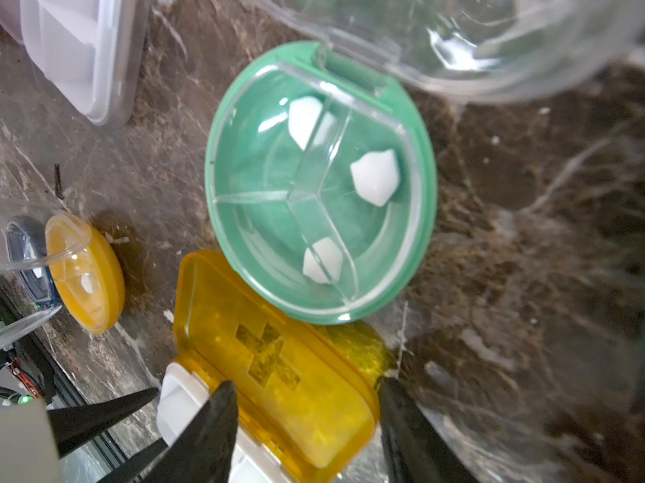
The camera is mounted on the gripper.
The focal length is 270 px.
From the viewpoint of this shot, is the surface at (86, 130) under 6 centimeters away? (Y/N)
N
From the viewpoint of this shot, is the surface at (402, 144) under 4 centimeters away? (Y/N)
N
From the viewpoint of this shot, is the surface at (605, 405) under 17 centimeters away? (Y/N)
Y
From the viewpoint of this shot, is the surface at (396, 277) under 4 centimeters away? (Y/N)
N
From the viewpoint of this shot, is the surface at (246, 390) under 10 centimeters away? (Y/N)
N
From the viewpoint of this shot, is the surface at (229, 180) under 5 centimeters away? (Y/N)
N
